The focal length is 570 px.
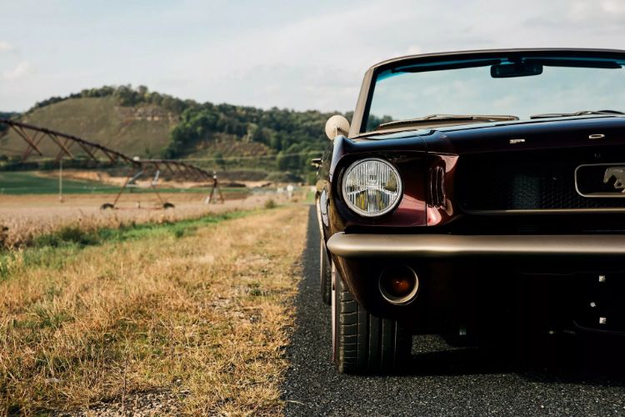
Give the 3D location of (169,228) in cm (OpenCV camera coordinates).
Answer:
(-372, 51, 1473)

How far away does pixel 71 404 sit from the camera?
246 centimetres

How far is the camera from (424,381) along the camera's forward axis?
2797 mm

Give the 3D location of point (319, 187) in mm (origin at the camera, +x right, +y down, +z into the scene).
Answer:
(44, -131, 3500)

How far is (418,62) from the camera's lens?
12.4 ft

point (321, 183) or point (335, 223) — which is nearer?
point (335, 223)

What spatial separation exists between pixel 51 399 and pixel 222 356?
36.5 inches

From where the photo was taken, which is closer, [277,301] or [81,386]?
[81,386]

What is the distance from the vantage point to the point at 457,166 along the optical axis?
2406mm

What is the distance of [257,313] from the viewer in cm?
433

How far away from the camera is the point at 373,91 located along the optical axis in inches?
146

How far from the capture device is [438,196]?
2410mm

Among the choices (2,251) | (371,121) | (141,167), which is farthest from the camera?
(141,167)

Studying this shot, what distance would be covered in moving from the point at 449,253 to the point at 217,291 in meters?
3.26

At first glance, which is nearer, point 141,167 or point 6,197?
point 141,167

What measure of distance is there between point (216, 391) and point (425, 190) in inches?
52.0

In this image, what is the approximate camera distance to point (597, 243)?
223 cm

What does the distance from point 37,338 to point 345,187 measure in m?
2.25

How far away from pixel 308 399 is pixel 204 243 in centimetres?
684

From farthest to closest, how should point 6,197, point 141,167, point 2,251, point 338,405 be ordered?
point 6,197, point 141,167, point 2,251, point 338,405

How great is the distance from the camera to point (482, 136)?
8.07 feet

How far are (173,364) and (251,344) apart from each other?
1.75 ft

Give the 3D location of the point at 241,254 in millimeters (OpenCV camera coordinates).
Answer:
(-1012, 657, 8047)
